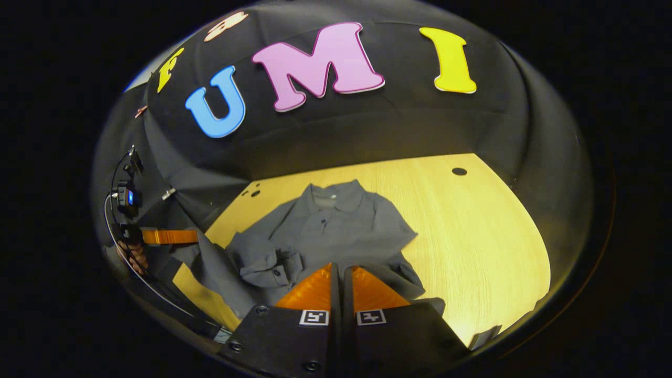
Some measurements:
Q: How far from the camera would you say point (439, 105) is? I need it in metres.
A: It's roughly 0.384 m from the lens.
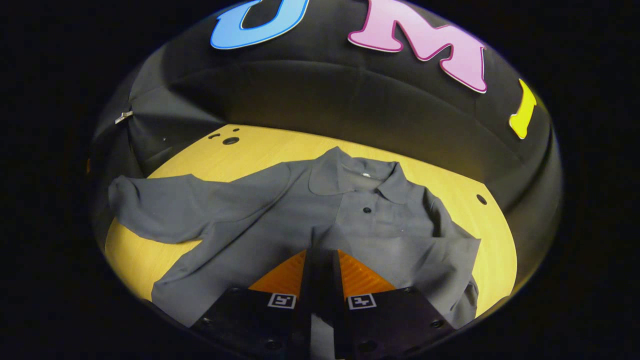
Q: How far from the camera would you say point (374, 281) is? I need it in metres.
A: It's roughly 0.084 m from the lens.
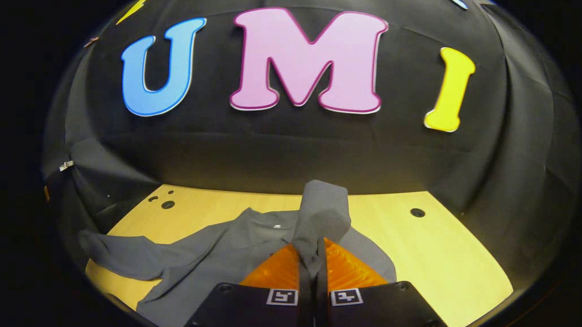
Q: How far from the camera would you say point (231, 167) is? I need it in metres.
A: It's roughly 0.527 m from the lens.
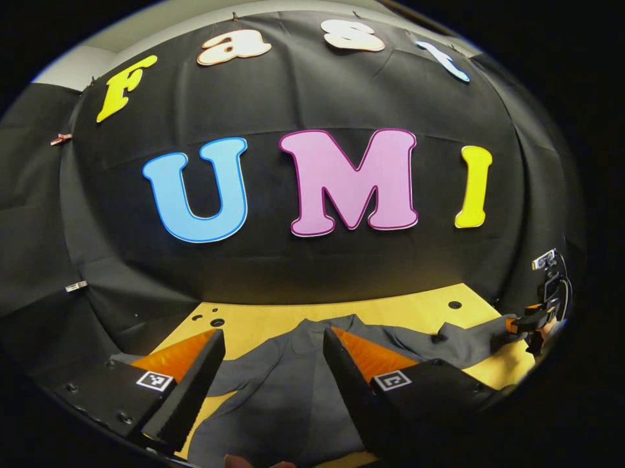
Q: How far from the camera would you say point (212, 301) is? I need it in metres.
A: It's roughly 0.692 m from the lens.
